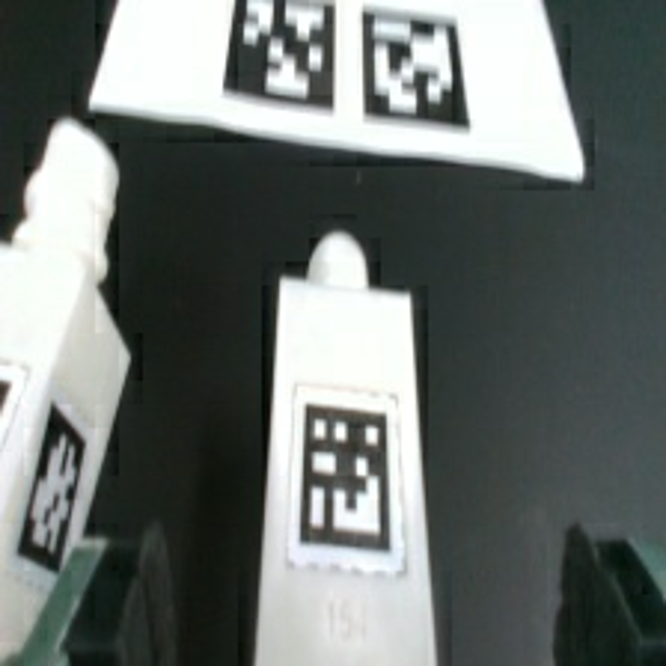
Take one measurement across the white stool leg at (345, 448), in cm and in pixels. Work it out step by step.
Actual size ≈ 3.4 cm
Edges: (272, 448), (417, 448)
Size in pixels = 417 − 272 = 145 px
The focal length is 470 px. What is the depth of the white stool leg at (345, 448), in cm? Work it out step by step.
Distance = focal length × actual size ÷ size in pixels = 470 × 3.4 ÷ 145 = 11.0 cm
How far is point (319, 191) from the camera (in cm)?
18.8
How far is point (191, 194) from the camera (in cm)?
18.1
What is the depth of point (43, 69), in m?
0.20
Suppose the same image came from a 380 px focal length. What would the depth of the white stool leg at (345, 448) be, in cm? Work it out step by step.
Distance = focal length × actual size ÷ size in pixels = 380 × 3.4 ÷ 145 = 8.9 cm
